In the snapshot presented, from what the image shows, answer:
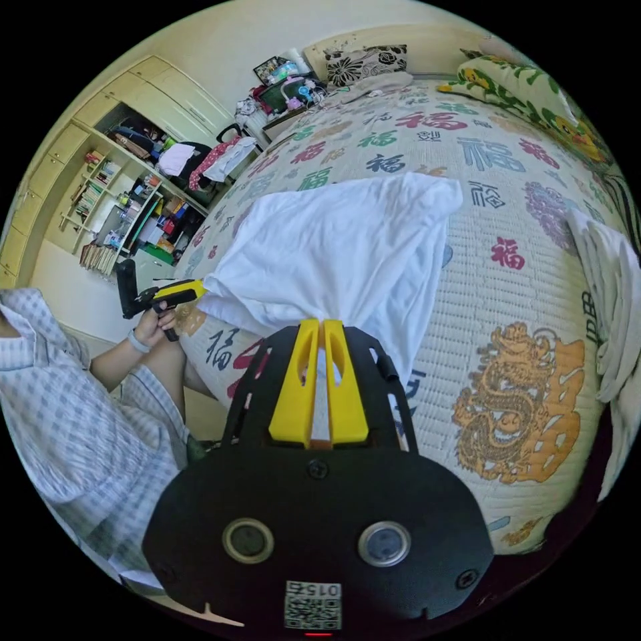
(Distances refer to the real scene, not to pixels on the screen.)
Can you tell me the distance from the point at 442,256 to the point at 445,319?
86 millimetres

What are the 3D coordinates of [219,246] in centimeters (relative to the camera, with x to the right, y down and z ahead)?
(-34.1, -26.1, 53.4)

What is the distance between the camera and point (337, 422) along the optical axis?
6.2 cm

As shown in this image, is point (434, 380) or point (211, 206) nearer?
point (434, 380)

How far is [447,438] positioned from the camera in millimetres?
149

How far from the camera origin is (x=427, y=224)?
0.687 ft

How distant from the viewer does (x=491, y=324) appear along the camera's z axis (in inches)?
6.27

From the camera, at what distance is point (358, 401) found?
0.227 ft

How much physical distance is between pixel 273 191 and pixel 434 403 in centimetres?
64.7

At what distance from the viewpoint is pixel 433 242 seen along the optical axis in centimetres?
20.8

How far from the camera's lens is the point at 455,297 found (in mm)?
188

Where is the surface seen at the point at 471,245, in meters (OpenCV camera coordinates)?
(0.199, -0.106, 0.190)

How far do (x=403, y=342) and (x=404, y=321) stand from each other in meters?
0.02

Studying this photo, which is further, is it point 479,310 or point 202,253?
point 202,253

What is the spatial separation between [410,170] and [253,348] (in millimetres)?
454

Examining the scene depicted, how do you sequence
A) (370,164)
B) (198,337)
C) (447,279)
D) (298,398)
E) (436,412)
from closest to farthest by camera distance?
(298,398) < (436,412) < (447,279) < (370,164) < (198,337)

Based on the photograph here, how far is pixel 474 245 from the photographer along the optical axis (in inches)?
7.41

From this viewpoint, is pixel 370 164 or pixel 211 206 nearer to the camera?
pixel 370 164

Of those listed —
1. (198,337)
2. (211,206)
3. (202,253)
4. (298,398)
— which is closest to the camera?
(298,398)

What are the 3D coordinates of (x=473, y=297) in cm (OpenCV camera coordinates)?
(17.7, -3.3, 17.7)

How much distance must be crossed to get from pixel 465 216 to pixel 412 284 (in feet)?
0.50

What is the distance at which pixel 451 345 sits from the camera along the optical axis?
0.581ft

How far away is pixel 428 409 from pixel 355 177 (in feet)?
1.43
